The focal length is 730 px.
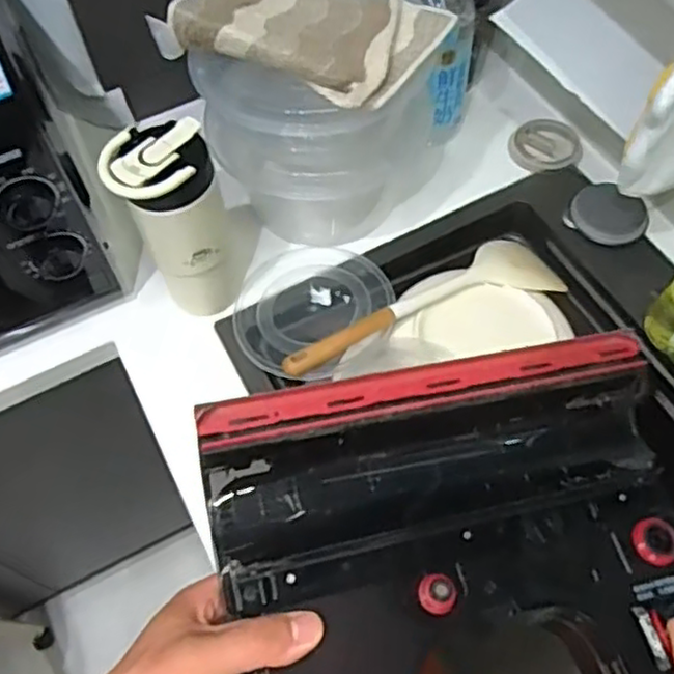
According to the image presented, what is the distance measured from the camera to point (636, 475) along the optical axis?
1.458ft

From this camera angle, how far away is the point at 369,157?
73.5 cm

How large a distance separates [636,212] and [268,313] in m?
0.409

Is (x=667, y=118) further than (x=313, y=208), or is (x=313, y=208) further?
(x=313, y=208)

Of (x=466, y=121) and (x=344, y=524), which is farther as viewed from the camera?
(x=466, y=121)

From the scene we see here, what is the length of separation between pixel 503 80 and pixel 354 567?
0.715 meters

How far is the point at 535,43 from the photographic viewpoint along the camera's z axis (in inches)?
29.40

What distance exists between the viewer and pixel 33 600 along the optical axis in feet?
3.900

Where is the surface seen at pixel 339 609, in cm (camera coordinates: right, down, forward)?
(0.1, 14.3, 38.6)

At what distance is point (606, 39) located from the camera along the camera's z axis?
728mm

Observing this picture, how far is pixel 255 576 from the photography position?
38.5 cm

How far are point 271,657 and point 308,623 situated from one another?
0.024 meters

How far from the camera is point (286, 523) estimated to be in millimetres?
410

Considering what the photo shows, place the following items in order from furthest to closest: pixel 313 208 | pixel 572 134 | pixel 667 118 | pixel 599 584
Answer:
pixel 572 134, pixel 313 208, pixel 667 118, pixel 599 584

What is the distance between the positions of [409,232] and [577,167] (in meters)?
0.211

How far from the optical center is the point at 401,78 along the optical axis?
2.044 ft

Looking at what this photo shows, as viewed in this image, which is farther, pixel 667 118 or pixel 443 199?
pixel 443 199

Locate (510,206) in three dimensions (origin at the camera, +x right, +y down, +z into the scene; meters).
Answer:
(0.195, -0.147, 0.823)

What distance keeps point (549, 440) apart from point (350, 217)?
40.8 cm

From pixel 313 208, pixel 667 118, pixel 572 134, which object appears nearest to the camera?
pixel 667 118

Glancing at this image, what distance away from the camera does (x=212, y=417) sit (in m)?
0.389

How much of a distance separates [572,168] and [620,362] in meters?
0.453

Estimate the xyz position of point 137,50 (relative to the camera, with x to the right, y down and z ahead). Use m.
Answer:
(-0.230, -0.331, 0.829)
